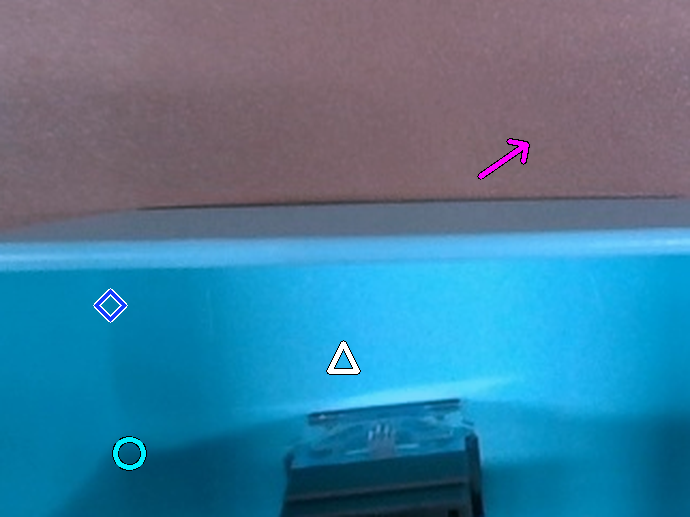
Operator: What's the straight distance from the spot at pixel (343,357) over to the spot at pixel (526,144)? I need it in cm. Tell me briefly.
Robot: Just about 6.0 cm.
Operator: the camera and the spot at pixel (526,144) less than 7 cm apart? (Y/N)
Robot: N
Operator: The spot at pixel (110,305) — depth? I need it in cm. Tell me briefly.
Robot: I'd estimate 18.4 cm.
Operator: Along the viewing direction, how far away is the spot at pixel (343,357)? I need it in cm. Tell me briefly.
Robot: About 18.4 cm.
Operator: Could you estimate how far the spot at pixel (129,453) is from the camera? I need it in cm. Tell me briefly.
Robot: About 19.2 cm from the camera.
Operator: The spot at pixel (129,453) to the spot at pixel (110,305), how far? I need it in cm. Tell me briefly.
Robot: About 3.4 cm apart.
